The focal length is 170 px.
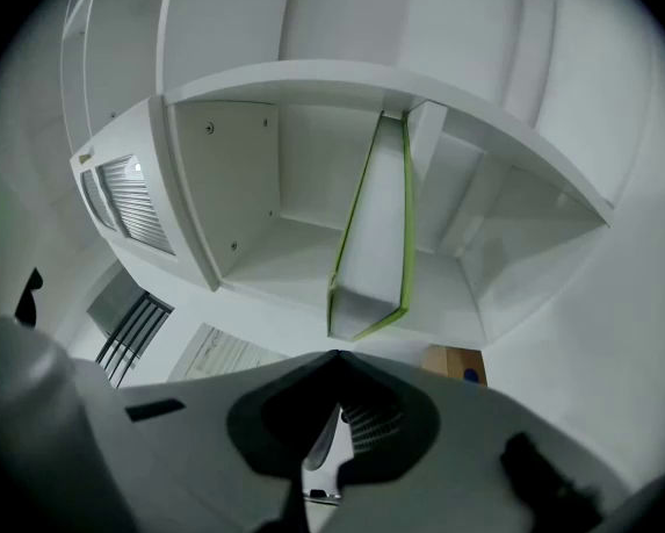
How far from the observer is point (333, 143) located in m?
0.301

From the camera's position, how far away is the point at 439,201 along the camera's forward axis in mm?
327

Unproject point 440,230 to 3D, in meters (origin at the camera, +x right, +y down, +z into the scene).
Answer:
(0.253, -0.085, 0.367)

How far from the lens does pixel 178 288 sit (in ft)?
3.661

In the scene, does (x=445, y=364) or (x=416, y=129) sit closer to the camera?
(x=416, y=129)

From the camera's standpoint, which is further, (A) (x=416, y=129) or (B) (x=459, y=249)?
(B) (x=459, y=249)

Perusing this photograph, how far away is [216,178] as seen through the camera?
0.203 metres

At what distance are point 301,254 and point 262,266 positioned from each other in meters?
0.077

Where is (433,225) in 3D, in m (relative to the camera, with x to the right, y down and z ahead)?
(0.233, -0.094, 0.365)

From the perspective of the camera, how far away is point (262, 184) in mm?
317

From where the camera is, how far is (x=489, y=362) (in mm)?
219

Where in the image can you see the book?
(374, 242)

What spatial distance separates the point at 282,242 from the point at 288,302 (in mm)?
147

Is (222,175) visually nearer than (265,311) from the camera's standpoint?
Yes

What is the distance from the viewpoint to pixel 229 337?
2388mm

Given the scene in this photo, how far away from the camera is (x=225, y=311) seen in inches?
42.35

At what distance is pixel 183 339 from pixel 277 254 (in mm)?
2100

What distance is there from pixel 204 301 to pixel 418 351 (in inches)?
52.76
